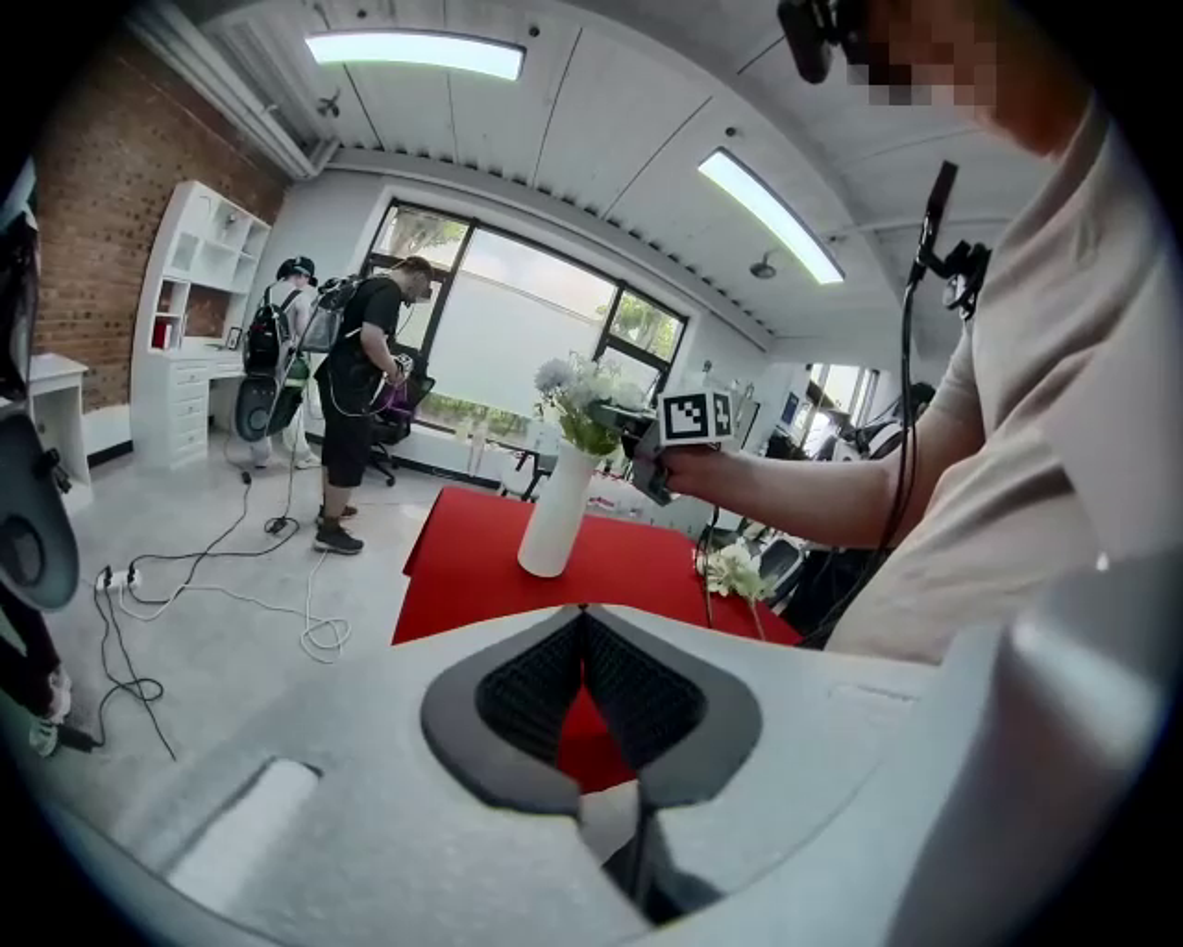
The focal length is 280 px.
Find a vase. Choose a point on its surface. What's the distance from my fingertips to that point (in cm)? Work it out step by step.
Where the fingertips would meet: at (604, 598), depth ≈ 11.0 cm
Vase: at (557, 518), depth ≈ 45.6 cm
Forward = object depth − fingertip depth = 45.6 − 11.0 = 34.6 cm
Right of the fingertips ≈ -5.5 cm
Down from the fingertips ≈ 2.8 cm
Total distance = √(forward² + right² + down²) = √(34.6² + (-5.5)² + 2.8²) = 35.1 cm
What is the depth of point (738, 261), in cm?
208.8
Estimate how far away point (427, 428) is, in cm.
267.9
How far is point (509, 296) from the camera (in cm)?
262.5
